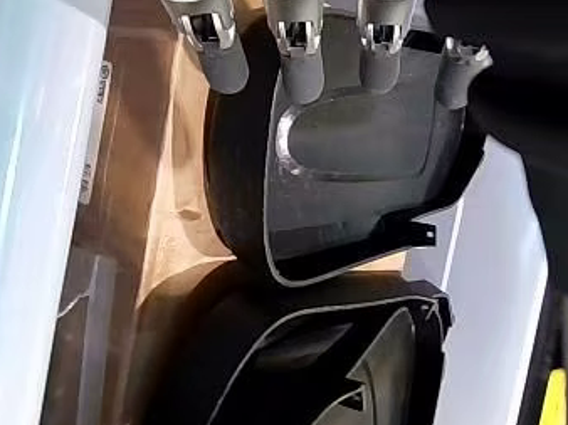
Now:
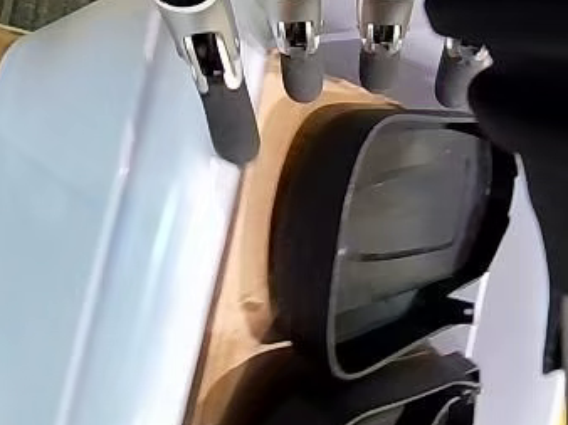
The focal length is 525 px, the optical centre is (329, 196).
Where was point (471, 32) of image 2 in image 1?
on the gripper
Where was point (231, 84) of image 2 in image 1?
moved
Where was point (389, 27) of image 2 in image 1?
on the gripper
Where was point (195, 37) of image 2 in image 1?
on the gripper
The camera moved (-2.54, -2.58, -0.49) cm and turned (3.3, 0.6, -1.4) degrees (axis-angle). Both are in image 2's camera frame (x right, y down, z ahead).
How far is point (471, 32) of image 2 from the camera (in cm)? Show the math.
Same point in image 1: it moves with the camera, so can't triangulate
Depth ~ 6.8 cm
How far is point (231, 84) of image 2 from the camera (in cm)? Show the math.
Same point in image 1: it moved, so can't triangulate
Depth ~ 12.3 cm
